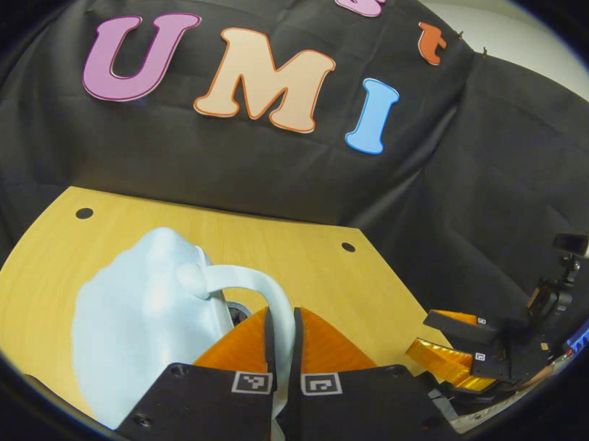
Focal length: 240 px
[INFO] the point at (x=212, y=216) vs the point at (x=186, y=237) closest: The point at (x=186, y=237)
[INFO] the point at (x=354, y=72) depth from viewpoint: 52.1cm
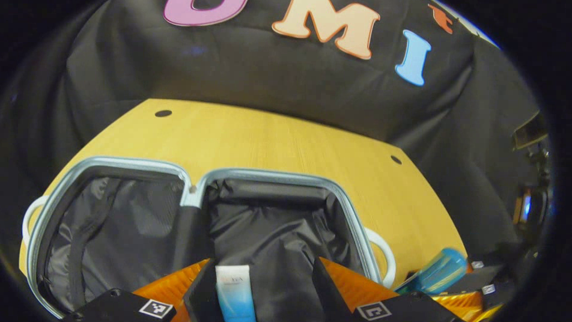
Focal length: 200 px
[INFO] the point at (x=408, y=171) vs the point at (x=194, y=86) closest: The point at (x=194, y=86)
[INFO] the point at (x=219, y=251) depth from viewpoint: 20.9cm
